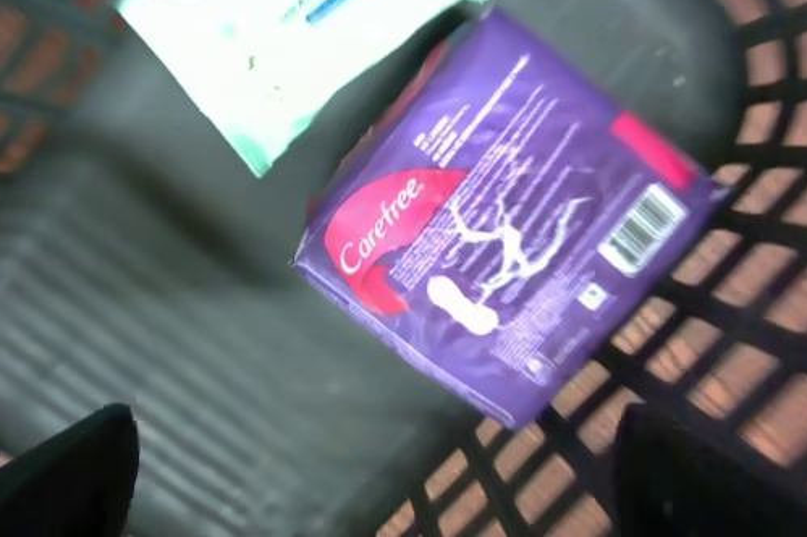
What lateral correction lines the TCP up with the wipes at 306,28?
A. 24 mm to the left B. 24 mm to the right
A

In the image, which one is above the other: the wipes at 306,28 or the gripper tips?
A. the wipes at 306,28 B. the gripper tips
A

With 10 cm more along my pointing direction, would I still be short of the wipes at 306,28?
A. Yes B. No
A

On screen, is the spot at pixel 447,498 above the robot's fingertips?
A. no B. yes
A

